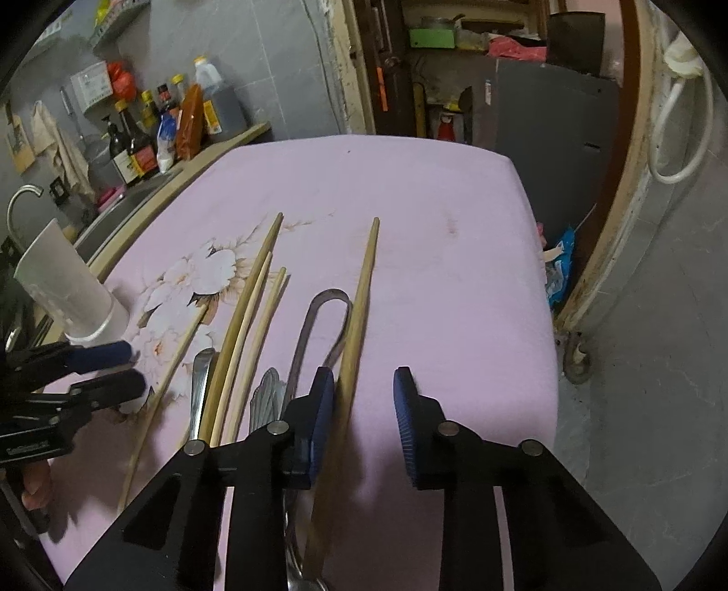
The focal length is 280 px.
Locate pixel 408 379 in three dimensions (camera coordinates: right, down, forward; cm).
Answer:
(2.0, 3.2, 11.3)

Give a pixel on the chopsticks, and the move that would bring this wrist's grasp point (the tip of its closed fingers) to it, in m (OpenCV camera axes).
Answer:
[245, 318], offset (-0.079, -0.027, 0.049)

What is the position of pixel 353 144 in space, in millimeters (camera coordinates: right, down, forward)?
(-10, -209, 326)

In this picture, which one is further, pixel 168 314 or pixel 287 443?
pixel 168 314

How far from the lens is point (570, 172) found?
725mm

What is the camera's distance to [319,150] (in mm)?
333

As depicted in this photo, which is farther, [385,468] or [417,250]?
[417,250]

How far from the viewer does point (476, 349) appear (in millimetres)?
137

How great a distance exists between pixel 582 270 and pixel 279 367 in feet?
3.18

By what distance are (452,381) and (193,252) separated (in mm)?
259

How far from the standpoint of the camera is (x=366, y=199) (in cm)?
24.2

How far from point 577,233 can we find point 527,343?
99.0 cm

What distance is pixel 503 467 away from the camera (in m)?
0.06

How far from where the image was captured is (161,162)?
1.693 ft

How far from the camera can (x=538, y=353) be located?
0.418ft

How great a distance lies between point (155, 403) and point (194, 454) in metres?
0.13

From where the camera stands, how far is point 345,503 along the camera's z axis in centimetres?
10.0

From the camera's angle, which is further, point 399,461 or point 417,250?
point 417,250
